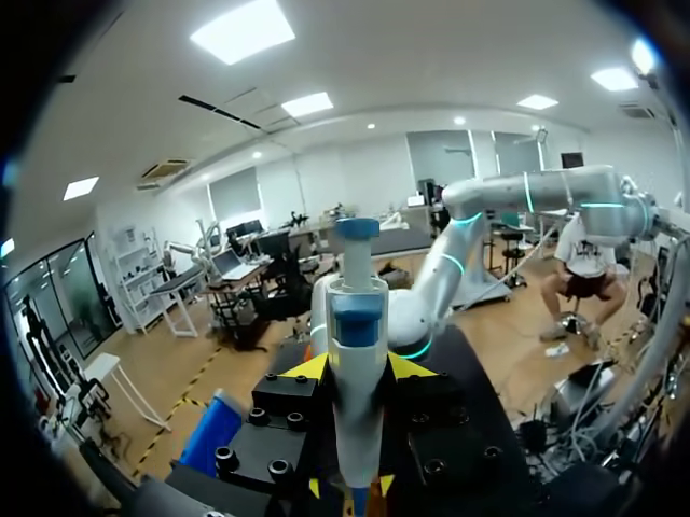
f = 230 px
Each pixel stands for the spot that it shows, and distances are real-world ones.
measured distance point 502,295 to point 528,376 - 1.06 metres.
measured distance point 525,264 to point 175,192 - 7.23 metres.
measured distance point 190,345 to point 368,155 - 4.93 metres.
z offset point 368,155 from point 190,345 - 2.45 metres.
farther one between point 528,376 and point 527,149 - Point 527,149.
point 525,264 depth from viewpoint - 2.75 metres.
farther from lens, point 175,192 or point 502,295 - Point 175,192.
